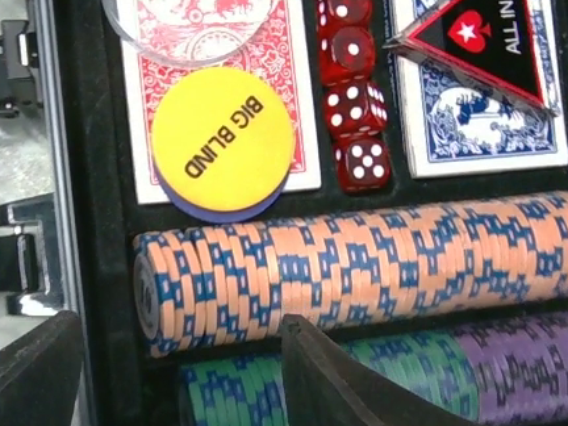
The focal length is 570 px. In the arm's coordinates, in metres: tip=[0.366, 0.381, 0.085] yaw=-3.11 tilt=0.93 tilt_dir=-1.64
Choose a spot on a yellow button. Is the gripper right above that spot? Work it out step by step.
Yellow button: pixel (224, 130)
Where the gripper would land: (171, 320)
Error right in the picture ≈ 0.018 m
Error up in the picture ≈ 0.061 m
Picture right, in the arm's axes = (cos(yaw), sin(yaw)) = (cos(-3.11), sin(-3.11)) = (-1.000, -0.032)
Picture up, in the arm's axes = (-sin(yaw), cos(yaw)) = (0.032, -1.000)
Move = error right × picture right + error up × picture up = 0.018 × (-1.000, -0.032) + 0.061 × (0.032, -1.000) = (-0.016, -0.062) m
New position = tip + move = (0.366, 0.381) + (-0.016, -0.062) = (0.350, 0.319) m
Distance to move = √((-0.016)² + (-0.062)²) = 0.064 m
Lined up (within 0.02 m)? 0.064 ≥ 0.02, so no
